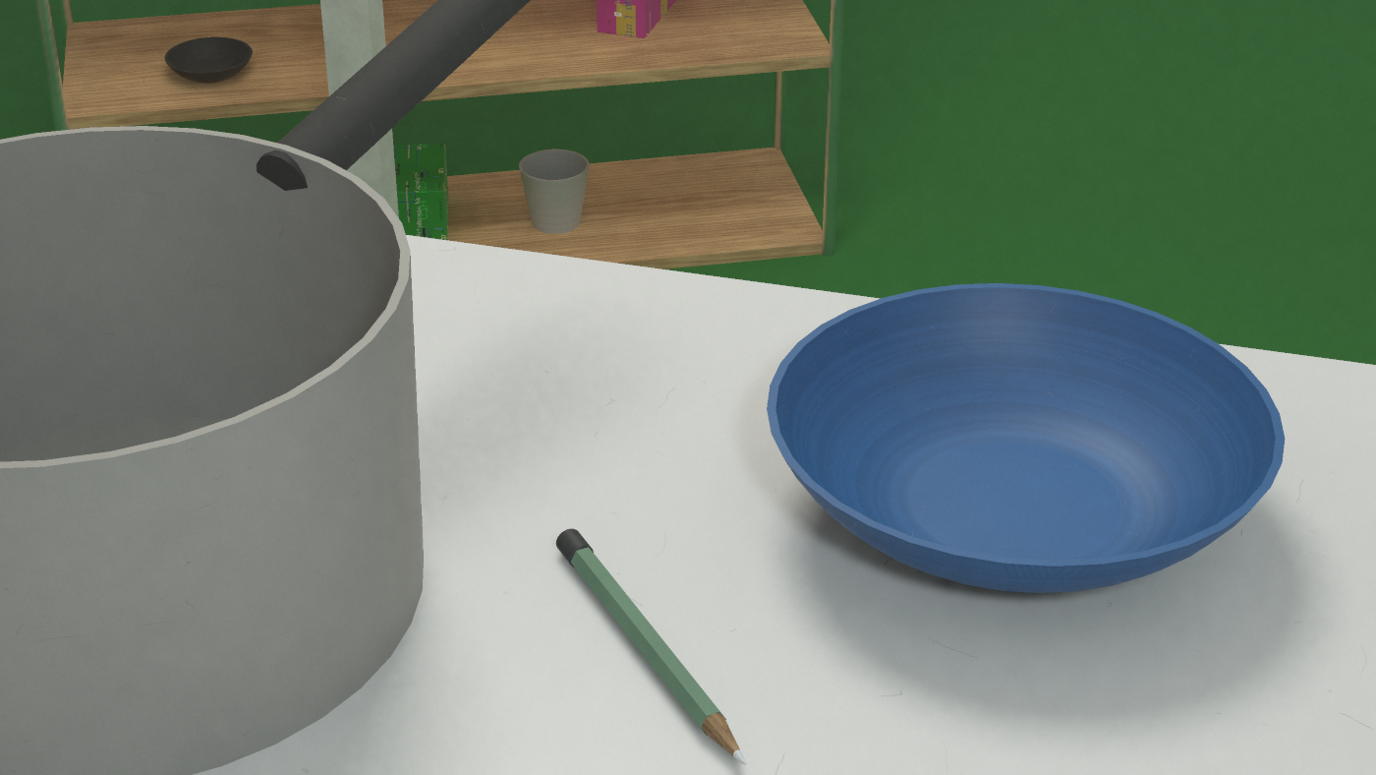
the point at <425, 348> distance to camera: 85.8 cm
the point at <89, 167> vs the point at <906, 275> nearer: The point at <89, 167>
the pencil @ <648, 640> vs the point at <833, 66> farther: The point at <833, 66>
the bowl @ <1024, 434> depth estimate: 80.2 cm
